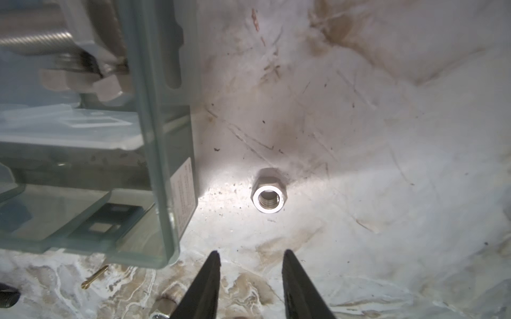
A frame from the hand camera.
Tell me the coordinates of the shiny silver nut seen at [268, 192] in the camera's frame of reference, where the axes are x right, y down, z forward, in centimetres.

(1.1, 2.2, 12.5)

Give three numbers, x, y, z, in centimetres: the position of the brass screw relative to the camera, with axes x right, y down, z forward.

(-16.8, 11.9, 18.1)

